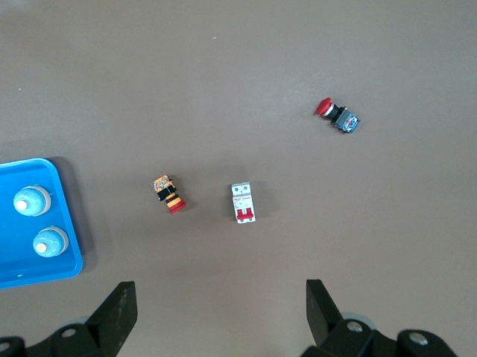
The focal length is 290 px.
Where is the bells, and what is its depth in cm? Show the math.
Position in the image: (31, 201)
Edge pixels: (32, 186), (32, 216)
Apparent size = 216 − 186 = 30 px
Actual size ≈ 6.1 cm
Depth = focal length × actual size ÷ apparent size = 290 × 6.1 ÷ 30 = 59.0 cm
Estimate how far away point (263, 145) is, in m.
0.592
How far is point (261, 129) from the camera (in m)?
0.586
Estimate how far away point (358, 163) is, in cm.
59.7
